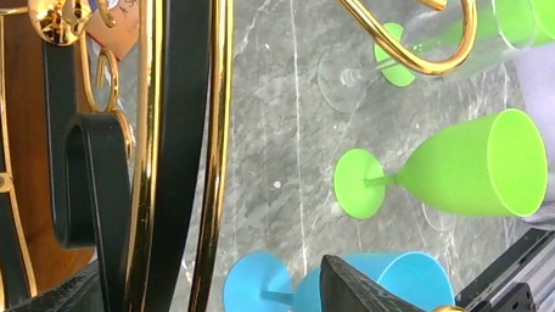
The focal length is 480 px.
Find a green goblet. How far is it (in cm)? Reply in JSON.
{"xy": [485, 165], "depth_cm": 34.4}
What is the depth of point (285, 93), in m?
0.458
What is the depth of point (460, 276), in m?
0.587
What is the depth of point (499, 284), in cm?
63.3
